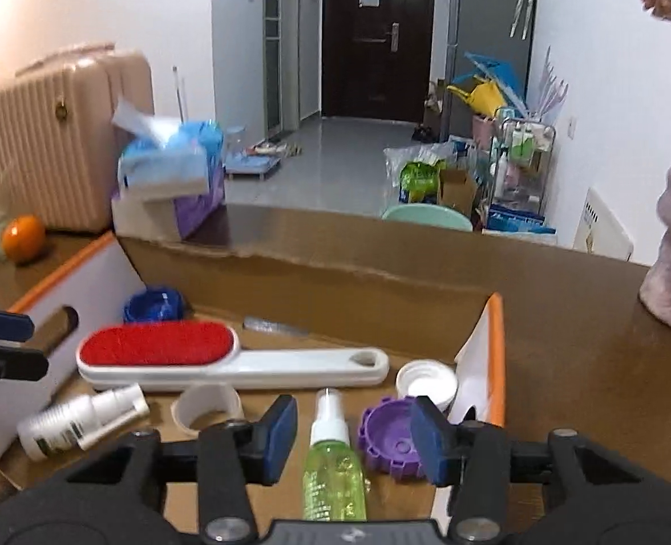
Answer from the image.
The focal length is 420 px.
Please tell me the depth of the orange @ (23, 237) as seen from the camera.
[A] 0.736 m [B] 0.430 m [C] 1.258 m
B
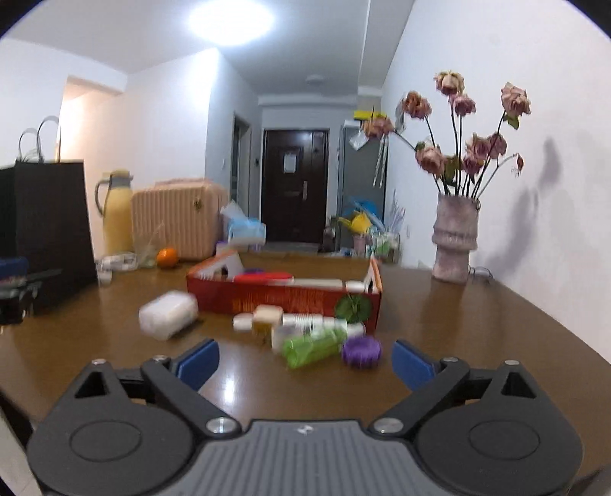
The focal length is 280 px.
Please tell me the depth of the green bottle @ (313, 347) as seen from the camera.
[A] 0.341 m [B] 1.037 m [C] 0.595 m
A
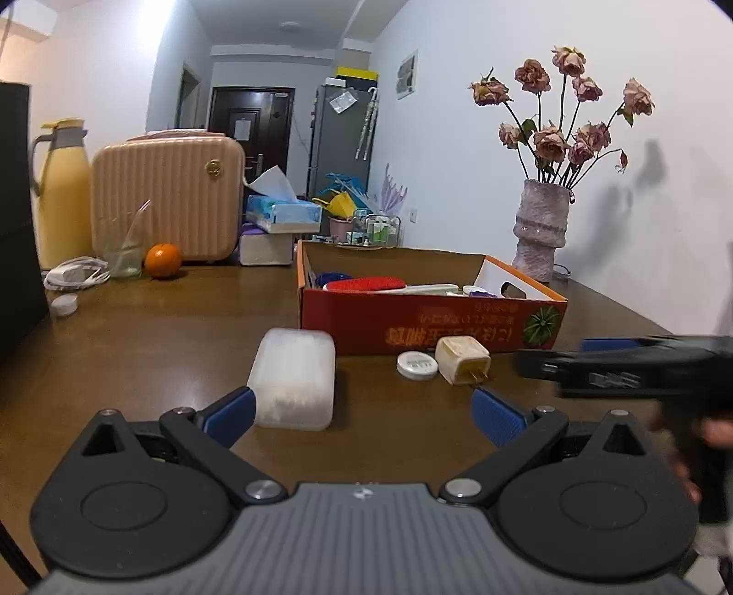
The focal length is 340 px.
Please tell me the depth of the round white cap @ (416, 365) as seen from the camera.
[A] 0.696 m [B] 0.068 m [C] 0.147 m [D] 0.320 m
D
